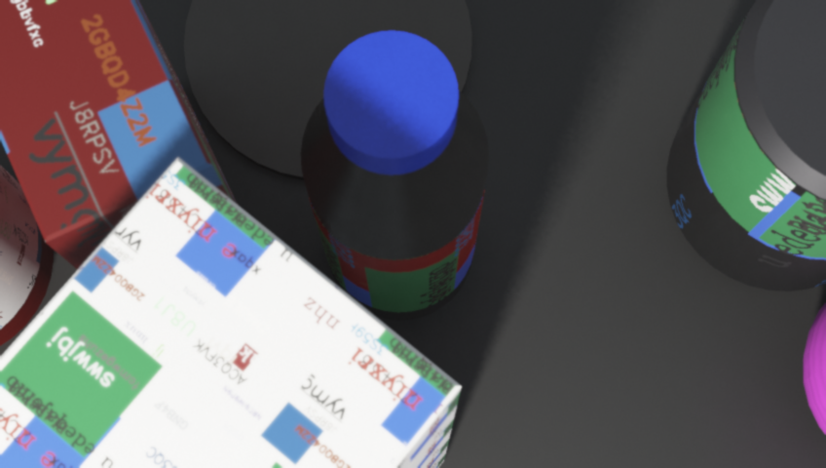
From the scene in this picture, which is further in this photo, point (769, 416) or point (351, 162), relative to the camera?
point (769, 416)

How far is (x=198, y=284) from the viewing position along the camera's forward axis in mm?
257

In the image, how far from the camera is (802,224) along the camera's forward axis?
1.222ft

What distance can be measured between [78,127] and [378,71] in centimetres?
6.7

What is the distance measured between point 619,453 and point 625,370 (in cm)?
2.7

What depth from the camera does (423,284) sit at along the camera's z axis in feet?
1.302

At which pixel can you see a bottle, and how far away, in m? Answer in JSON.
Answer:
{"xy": [395, 175], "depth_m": 0.320}

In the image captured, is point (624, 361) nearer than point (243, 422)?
No

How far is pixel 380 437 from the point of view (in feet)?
0.821

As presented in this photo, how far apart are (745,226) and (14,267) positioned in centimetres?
21.8

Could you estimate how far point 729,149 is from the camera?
374 millimetres

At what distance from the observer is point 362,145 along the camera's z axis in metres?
0.303

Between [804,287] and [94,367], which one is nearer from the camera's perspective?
[94,367]

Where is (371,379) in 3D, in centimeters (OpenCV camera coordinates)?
(-0.8, 2.7, 25.3)

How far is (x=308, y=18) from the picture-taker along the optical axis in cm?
47.0

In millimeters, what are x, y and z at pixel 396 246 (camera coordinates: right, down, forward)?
(-4, 3, 345)

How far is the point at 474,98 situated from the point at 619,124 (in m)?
0.050

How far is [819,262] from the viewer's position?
15.91 inches
